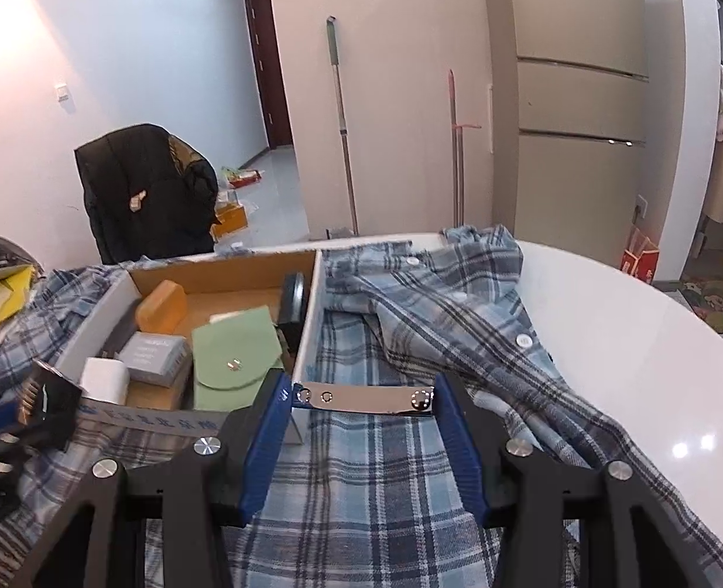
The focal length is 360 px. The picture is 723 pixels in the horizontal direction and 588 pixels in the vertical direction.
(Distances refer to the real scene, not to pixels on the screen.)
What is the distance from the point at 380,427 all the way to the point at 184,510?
0.626ft

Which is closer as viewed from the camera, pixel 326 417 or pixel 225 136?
pixel 326 417

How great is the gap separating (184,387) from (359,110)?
153.9 cm

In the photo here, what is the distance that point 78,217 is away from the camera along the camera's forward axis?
155.5cm

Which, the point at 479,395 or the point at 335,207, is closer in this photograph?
the point at 479,395

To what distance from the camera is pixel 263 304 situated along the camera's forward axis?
34.8 cm

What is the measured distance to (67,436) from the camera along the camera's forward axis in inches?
5.40

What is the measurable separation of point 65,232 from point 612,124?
101.48 inches

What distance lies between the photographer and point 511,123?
110.6cm

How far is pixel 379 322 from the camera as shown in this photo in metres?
0.305

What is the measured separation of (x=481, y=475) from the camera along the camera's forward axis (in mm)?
68

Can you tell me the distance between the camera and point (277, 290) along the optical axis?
36.3cm

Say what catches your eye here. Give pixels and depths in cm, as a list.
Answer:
- blue plaid shirt (389, 481): 19.9 cm
- flat shiny metal plate (366, 399): 13.4 cm
- grey carton (155, 356): 27.5 cm
- white charger (106, 379): 24.0 cm
- open cardboard box (310, 315): 26.8 cm
- white round table (654, 361): 23.3 cm

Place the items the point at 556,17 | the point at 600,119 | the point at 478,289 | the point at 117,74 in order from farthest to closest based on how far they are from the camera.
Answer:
the point at 117,74 → the point at 600,119 → the point at 556,17 → the point at 478,289

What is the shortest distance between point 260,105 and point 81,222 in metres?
3.059

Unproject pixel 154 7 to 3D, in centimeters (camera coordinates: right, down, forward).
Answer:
(-162.7, -223.6, 177.9)

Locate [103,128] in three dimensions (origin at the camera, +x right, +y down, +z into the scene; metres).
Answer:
(-1.618, -1.027, 1.650)

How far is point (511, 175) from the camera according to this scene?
1.205 meters
